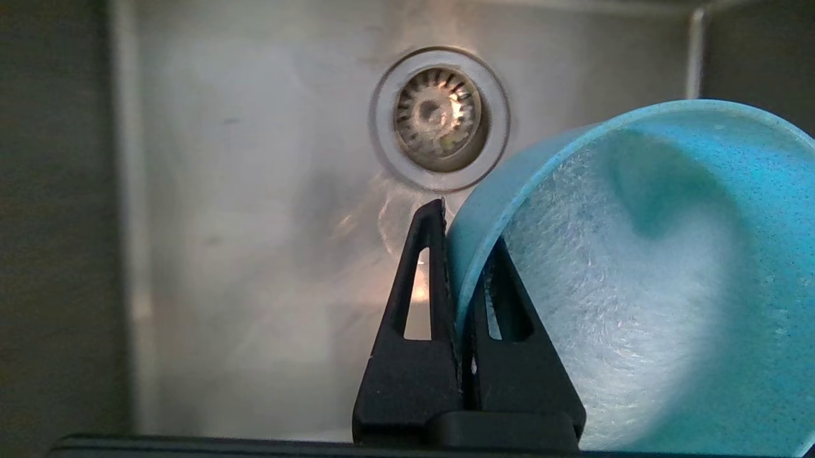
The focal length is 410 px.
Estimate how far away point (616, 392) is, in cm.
15.1
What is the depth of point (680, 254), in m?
0.146
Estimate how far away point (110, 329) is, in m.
0.262
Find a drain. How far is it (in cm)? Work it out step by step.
Pixel: (440, 115)
Edges: (439, 49), (439, 190)
Size in the image = 190 - 49 = 141 px
True size ≈ 11.4 cm
Distance = focal length × true size / size in the image = 410 × 11.4 / 141 = 33.1 cm
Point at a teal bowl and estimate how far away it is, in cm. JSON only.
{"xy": [649, 212], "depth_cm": 14.4}
